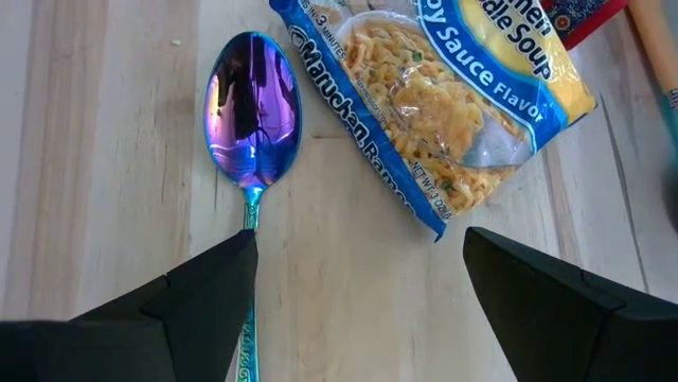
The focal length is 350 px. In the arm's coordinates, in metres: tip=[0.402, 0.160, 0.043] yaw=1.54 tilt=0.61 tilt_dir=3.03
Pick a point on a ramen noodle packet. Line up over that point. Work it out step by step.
Ramen noodle packet: pixel (450, 85)
Spot straight below the gripper: (354, 257)
Gap right in the picture ≈ 0.039 m
Gap up in the picture ≈ 0.071 m
Picture right, in the arm's axes = (cos(yaw), sin(yaw)) = (cos(1.54), sin(1.54)) = (0.031, 1.000)
Picture up, in the arm's axes = (-sin(yaw), cos(yaw)) = (-1.000, 0.031)
Move = gap right × picture right + gap up × picture up = 0.039 × (0.031, 1.000) + 0.071 × (-1.000, 0.031) = (-0.070, 0.041) m
Goal = tip + move = (0.402, 0.160) + (-0.070, 0.041) = (0.332, 0.201) m
Length of the move = √((-0.070)² + 0.041²) = 0.081 m
Lined up already (within 0.02 m)? 0.081 ≥ 0.02, so no
